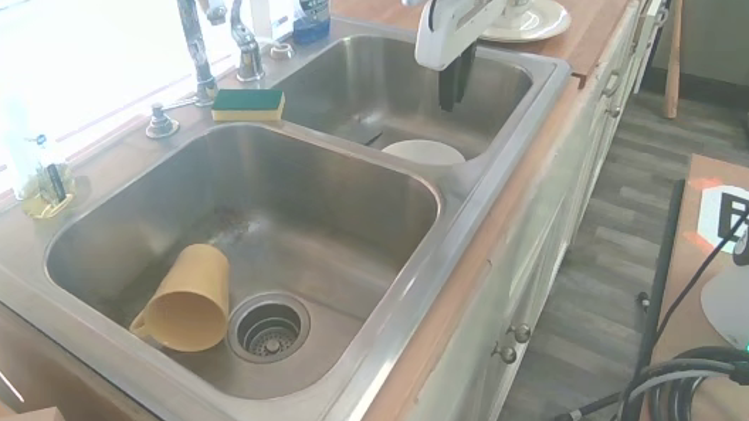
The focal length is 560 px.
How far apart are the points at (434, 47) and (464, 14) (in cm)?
6.3
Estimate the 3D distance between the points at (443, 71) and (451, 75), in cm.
1.2
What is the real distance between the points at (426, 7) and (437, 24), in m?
0.023
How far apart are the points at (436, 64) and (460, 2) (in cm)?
7.3
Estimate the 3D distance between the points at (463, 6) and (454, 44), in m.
0.045
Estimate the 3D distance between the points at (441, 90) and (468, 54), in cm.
5.8
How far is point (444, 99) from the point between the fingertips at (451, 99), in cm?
2.5
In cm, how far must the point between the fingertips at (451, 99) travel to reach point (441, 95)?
3.0
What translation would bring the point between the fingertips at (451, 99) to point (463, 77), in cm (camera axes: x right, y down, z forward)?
1.3, -3.0, -1.1
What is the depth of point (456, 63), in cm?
69.6
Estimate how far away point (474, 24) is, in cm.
68.6
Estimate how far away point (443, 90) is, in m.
0.736
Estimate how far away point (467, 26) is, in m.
0.665
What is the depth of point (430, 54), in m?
0.631
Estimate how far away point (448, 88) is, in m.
0.729
